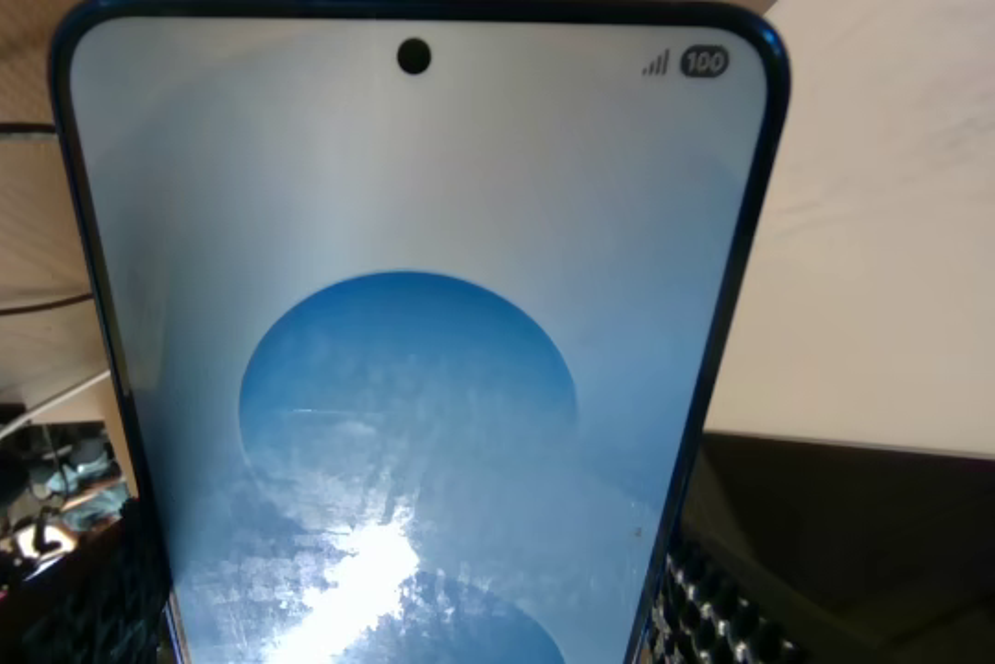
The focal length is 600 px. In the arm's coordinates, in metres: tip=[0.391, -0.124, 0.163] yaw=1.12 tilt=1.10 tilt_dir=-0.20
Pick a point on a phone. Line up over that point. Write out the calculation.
Phone: pixel (419, 196)
Where the gripper would land: (403, 544)
Offset right in the picture ~ 0.022 m
Offset up in the picture ~ 0.031 m
Picture right, in the arm's axes = (cos(yaw), sin(yaw)) = (cos(1.12), sin(1.12)) = (0.436, 0.900)
Picture up, in the arm's axes = (-sin(yaw), cos(yaw)) = (-0.900, 0.436)
Move = offset right * picture right + offset up * picture up = 0.022 * (0.436, 0.900) + 0.031 * (-0.900, 0.436) = (-0.018, 0.033) m
Goal = tip + move = (0.391, -0.124) + (-0.018, 0.033) = (0.373, -0.091) m
Distance to move = sqrt((-0.018)**2 + 0.033**2) = 0.038 m
Lined up before the move (within 0.02 m)? 0.038 >= 0.02, so no
